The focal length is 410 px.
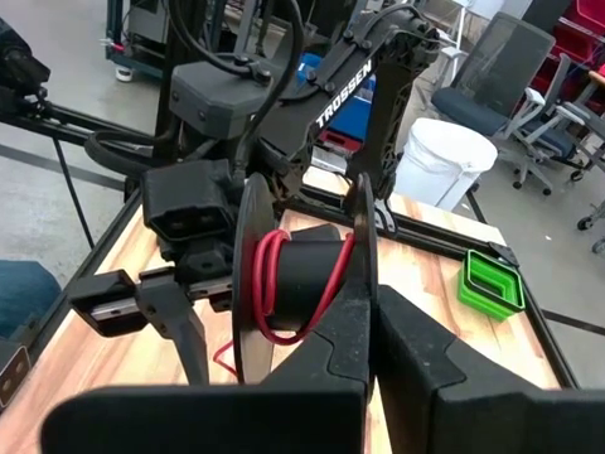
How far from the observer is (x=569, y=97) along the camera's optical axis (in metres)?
3.56

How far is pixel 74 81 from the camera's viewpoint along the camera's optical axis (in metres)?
2.37

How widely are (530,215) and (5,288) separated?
10.706ft

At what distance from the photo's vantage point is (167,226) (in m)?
0.26

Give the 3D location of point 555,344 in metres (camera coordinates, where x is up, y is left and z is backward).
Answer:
(-0.209, -0.447, -0.685)

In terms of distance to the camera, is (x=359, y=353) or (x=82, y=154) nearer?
(x=359, y=353)

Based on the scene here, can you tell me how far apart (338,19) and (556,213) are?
7.649 feet

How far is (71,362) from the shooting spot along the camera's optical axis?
44.2 cm

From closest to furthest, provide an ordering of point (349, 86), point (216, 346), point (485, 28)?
point (349, 86) → point (216, 346) → point (485, 28)

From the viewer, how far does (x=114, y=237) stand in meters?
0.59

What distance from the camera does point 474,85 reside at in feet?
9.52

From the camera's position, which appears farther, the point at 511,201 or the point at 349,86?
the point at 511,201

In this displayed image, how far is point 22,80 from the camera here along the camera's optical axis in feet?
2.17

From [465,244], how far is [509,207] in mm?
2490

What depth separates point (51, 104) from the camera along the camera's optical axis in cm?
74.2

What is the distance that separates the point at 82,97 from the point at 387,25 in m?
2.26

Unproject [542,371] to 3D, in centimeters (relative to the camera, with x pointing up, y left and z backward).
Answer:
(-24.2, -40.2, -64.9)
